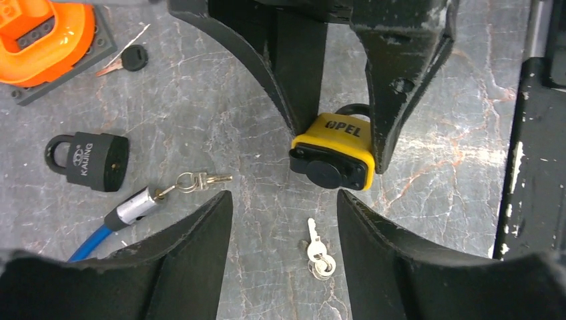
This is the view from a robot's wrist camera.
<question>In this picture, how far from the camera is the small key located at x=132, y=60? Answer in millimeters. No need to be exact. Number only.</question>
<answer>301</answer>
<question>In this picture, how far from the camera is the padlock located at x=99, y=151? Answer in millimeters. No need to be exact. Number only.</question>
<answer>275</answer>
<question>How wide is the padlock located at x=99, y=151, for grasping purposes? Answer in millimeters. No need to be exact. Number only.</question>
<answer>51</answer>
